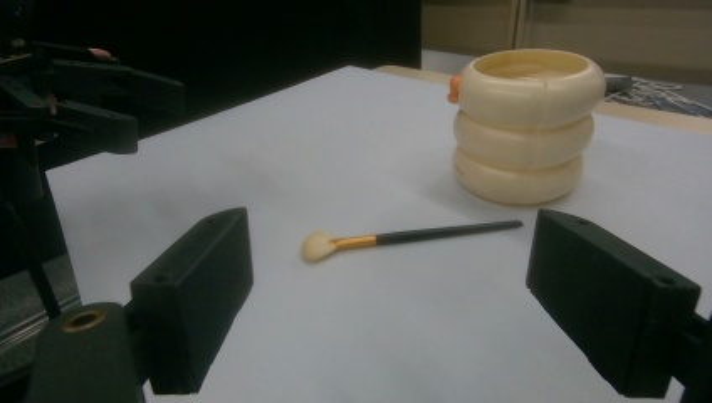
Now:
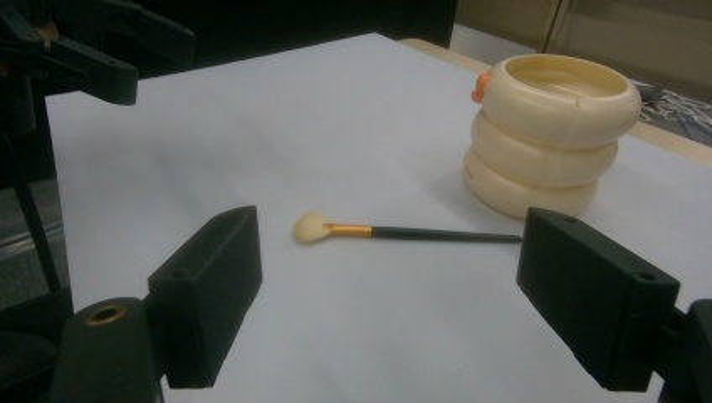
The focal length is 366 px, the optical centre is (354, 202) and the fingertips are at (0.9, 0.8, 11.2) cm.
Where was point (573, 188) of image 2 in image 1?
[560, 166]
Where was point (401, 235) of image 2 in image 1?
[404, 239]
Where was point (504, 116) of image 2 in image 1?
[481, 110]
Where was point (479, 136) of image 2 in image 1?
[462, 134]
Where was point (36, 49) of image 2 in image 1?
[43, 114]
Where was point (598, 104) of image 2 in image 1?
[565, 83]
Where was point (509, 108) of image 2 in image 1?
[484, 101]
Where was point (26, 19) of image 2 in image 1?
[31, 91]
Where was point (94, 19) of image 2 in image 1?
[90, 82]
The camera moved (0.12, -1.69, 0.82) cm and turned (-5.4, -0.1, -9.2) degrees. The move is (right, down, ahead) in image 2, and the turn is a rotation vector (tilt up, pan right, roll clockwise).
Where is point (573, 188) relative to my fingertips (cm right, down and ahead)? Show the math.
Same point in image 1: (560, 166)
Lens distortion: small
Without the rotation = (560, 166) rotated by (5.4, 0.1, 9.2) degrees = (569, 165)
Parallax in y = 165 - 188 = -23 px
Pixels from centre = 165 - 202 = -37 px
Depth = (focal length * move down - pixels from centre * move ahead) / parallax = (366 * (-1.69) - (-37) * 0.82) / (-23) = (-618.54 - (-30.34)) / (-23) = -588.2 / (-23) = 25.6 cm
Right of the camera: about 15.5 cm
Down from the camera: about -1.0 cm
From the fingertips = (right, down, depth) - fingertips = (15.5, -1.0, 25.6) - (0.9, 0.8, 11.2) = (14.6, -1.8, 14.4) cm
Is that point where the fingertips would close? no
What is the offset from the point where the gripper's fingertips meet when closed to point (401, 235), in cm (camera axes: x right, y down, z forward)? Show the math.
Same point in image 1: (404, 239)
Lens distortion: small
Without the rotation = (404, 239) rotated by (5.4, 0.1, 9.2) degrees = (401, 212)
Parallax in y = 212 - 235 = -23 px
Pixels from centre = 212 - 202 = 10 px
Depth = (focal length * move down - pixels from centre * move ahead) / parallax = (366 * (-1.69) - 10 * 0.82) / (-23) = (-618.54 - 8.2) / (-23) = -626.74 / (-23) = 27.2 cm
Right of the camera = (x - centre x) * depth / focal length = (401 - 354) * 27.2 / 366 = 3.5 cm
Down from the camera = (y - centre y) * depth / focal length = (235 - 202) * 27.2 / 366 = 2.5 cm
From the fingertips = (right, down, depth) - fingertips = (3.5, 2.5, 27.2) - (0.9, 0.8, 11.2) = (2.6, 1.7, 16.0) cm
Is that point where the fingertips would close? no
